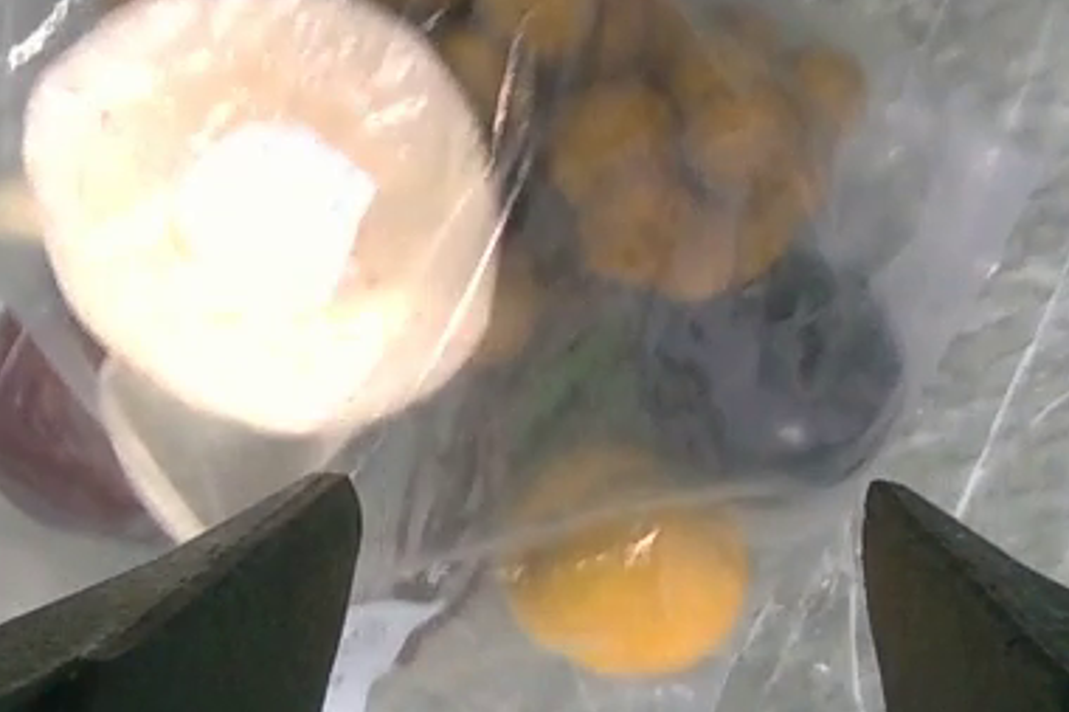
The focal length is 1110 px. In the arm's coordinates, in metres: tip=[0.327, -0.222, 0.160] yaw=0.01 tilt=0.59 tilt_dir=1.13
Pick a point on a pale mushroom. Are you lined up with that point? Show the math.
Pale mushroom: at (260, 204)
Spot straight below the gripper: (556, 336)
Error right in the picture ~ -0.051 m
Error up in the picture ~ 0.034 m
Picture right, in the arm's axes = (cos(yaw), sin(yaw)) = (cos(0.01), sin(0.01)) = (1.000, 0.010)
Picture up, in the arm's axes = (-sin(yaw), cos(yaw)) = (-0.010, 1.000)
Move = error right * picture right + error up * picture up = -0.051 * (1.000, 0.010) + 0.034 * (-0.010, 1.000) = (-0.051, 0.033) m
New position = tip + move = (0.327, -0.222) + (-0.051, 0.033) = (0.276, -0.189) m
Length of the move = sqrt((-0.051)**2 + 0.033**2) = 0.061 m
Lined up (within 0.02 m)? 0.061 >= 0.02, so no
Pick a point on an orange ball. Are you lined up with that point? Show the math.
Orange ball: at (625, 589)
Spot straight below the gripper: (556, 336)
Error right in the picture ~ 0.017 m
Error up in the picture ~ -0.070 m
Picture right, in the arm's axes = (cos(yaw), sin(yaw)) = (cos(0.01), sin(0.01)) = (1.000, 0.010)
Picture up, in the arm's axes = (-sin(yaw), cos(yaw)) = (-0.010, 1.000)
Move = error right * picture right + error up * picture up = 0.017 * (1.000, 0.010) + (-0.070) * (-0.010, 1.000) = (0.018, -0.070) m
New position = tip + move = (0.327, -0.222) + (0.018, -0.070) = (0.345, -0.292) m
Length of the move = sqrt(0.018**2 + (-0.070)**2) = 0.072 m
Lined up (within 0.02 m)? 0.072 >= 0.02, so no
